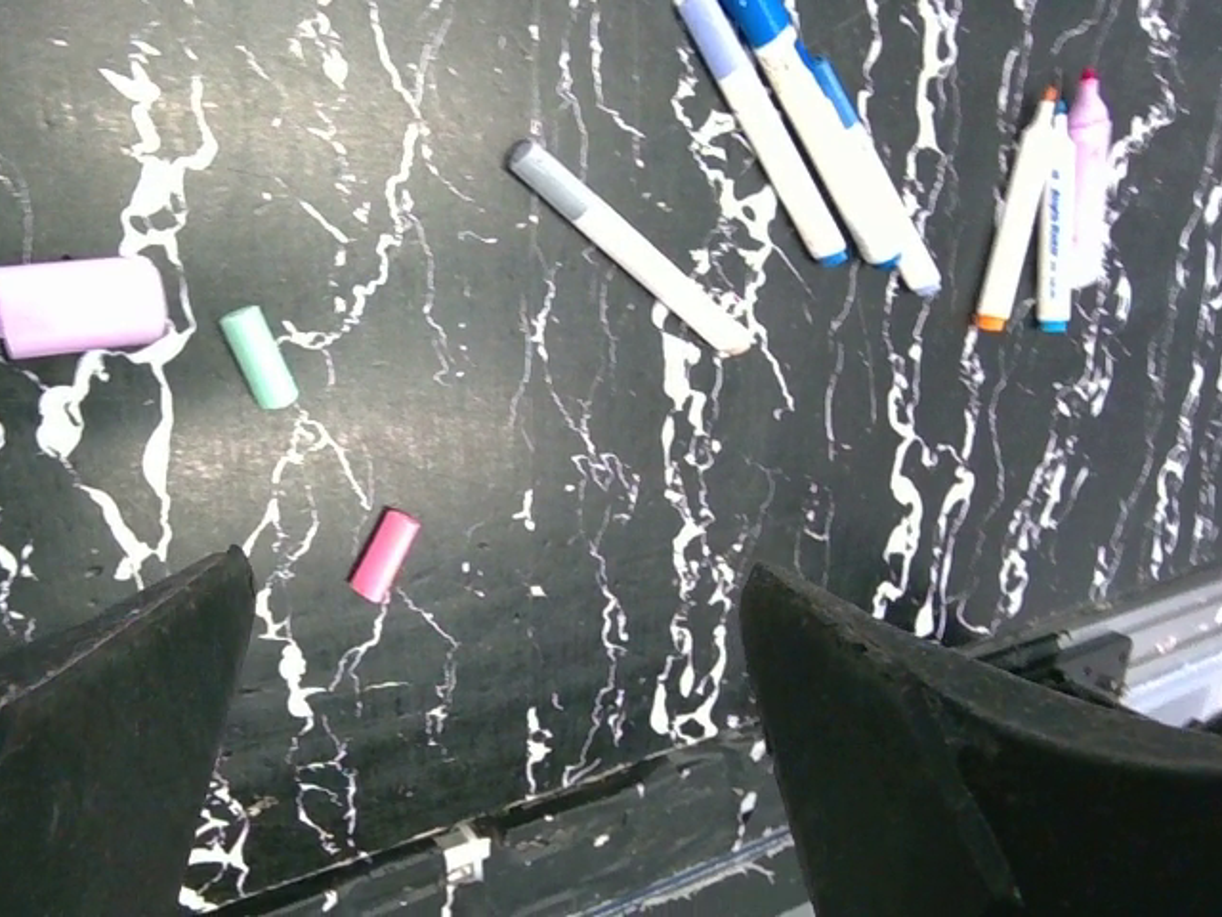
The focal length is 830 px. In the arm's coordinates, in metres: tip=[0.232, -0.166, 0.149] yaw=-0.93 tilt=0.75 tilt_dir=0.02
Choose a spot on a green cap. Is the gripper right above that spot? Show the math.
Green cap: at (251, 339)
Going straight down, the gripper lands at: (297, 419)
Gap right in the picture ≈ -0.014 m
Gap up in the picture ≈ 0.028 m
Picture right, in the arm's axes = (cos(yaw), sin(yaw)) = (cos(-0.93), sin(-0.93)) = (0.598, -0.802)
Picture up, in the arm's axes = (-sin(yaw), cos(yaw)) = (0.802, 0.598)
Move = gap right × picture right + gap up × picture up = -0.014 × (0.598, -0.802) + 0.028 × (0.802, 0.598) = (0.014, 0.028) m
Goal = tip + move = (0.232, -0.166) + (0.014, 0.028) = (0.246, -0.138) m
Distance to move = √(0.014² + 0.028²) = 0.031 m
Lined up (within 0.02 m)? 0.031 ≥ 0.02, so no
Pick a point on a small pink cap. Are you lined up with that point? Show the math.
Small pink cap: at (396, 530)
Going straight down, the gripper lands at: (297, 419)
Gap right in the picture ≈ 0.030 m
Gap up in the picture ≈ -0.041 m
Picture right, in the arm's axes = (cos(yaw), sin(yaw)) = (cos(-0.93), sin(-0.93)) = (0.598, -0.802)
Picture up, in the arm's axes = (-sin(yaw), cos(yaw)) = (0.802, 0.598)
Move = gap right × picture right + gap up × picture up = 0.030 × (0.598, -0.802) + (-0.041) × (0.802, 0.598) = (-0.015, -0.049) m
Goal = tip + move = (0.232, -0.166) + (-0.015, -0.049) = (0.217, -0.215) m
Distance to move = √((-0.015)² + (-0.049)²) = 0.051 m
Lined up (within 0.02 m)? 0.051 ≥ 0.02, so no
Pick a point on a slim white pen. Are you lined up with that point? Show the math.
Slim white pen: at (531, 163)
Going straight down, the gripper lands at: (297, 419)
Gap right in the picture ≈ 0.081 m
Gap up in the picture ≈ 0.080 m
Picture right, in the arm's axes = (cos(yaw), sin(yaw)) = (cos(-0.93), sin(-0.93)) = (0.598, -0.802)
Picture up, in the arm's axes = (-sin(yaw), cos(yaw)) = (0.802, 0.598)
Move = gap right × picture right + gap up × picture up = 0.081 × (0.598, -0.802) + 0.080 × (0.802, 0.598) = (0.113, -0.017) m
Goal = tip + move = (0.232, -0.166) + (0.113, -0.017) = (0.345, -0.183) m
Distance to move = √(0.113² + (-0.017)²) = 0.114 m
Lined up (within 0.02 m)? 0.114 ≥ 0.02, so no
